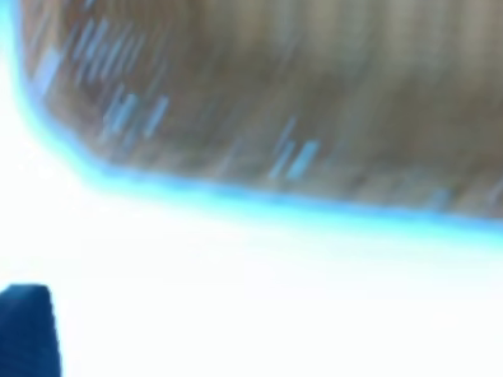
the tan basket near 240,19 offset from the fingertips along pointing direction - 153mm
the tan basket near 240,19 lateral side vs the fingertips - left
